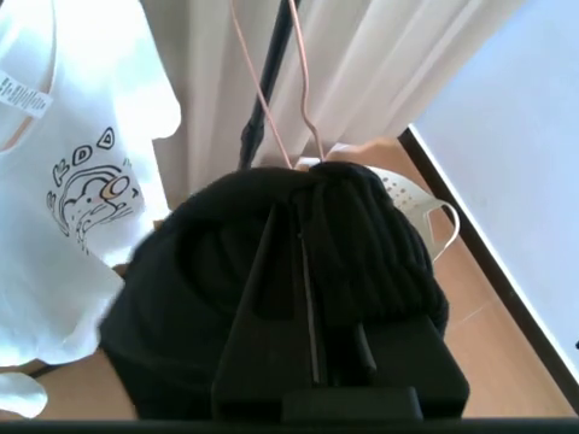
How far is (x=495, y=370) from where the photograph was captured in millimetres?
1443

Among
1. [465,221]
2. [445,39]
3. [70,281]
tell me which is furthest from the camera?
[465,221]

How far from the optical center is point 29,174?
0.397 meters

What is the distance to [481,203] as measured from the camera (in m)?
1.510

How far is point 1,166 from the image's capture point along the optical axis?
1.121ft

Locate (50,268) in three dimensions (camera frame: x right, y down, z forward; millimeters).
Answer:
(-295, 63, 480)

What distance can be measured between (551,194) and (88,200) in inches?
52.13

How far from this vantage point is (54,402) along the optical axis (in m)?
1.082

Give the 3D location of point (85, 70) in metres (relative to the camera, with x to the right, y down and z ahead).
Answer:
(-0.226, -0.162, 0.430)

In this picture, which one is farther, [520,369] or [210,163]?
[520,369]

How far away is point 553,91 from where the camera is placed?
113.8 cm

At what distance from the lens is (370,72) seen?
1119mm

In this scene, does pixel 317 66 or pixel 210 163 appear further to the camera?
pixel 210 163

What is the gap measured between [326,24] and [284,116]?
0.343 m

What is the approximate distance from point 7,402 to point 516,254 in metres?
1.547

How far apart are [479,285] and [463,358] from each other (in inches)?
12.30

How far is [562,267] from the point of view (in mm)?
1317

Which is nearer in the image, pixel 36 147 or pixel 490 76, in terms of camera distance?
pixel 36 147

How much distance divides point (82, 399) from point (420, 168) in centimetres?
149.7

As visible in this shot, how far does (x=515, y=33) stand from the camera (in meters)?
1.166

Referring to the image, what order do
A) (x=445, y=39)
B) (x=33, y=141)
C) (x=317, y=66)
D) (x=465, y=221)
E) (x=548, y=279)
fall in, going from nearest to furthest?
(x=33, y=141)
(x=317, y=66)
(x=445, y=39)
(x=548, y=279)
(x=465, y=221)

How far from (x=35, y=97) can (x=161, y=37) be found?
29.3cm

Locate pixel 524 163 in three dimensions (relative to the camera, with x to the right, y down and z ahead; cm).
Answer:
(77.6, -17.8, 130.0)
